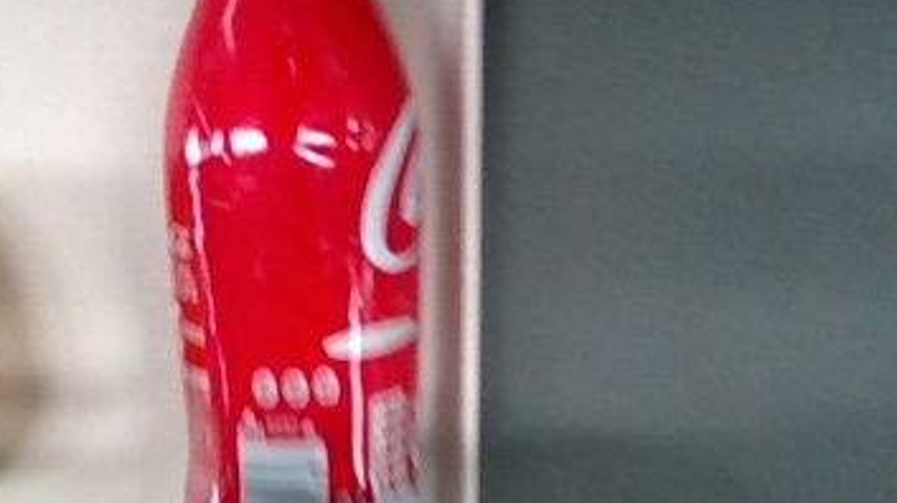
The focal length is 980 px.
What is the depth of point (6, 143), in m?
0.227
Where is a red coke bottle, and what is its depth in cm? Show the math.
Location: (290, 138)
Edges: (170, 203), (418, 193)
Size in pixels = sqrt((418 - 170)^2 + (203 - 193)^2) = 248 px
True size ≈ 4.8 cm
Depth = focal length * true size / size in pixels = 980 * 4.8 / 248 = 19.0 cm
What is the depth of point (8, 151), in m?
0.228
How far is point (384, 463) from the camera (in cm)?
19.7
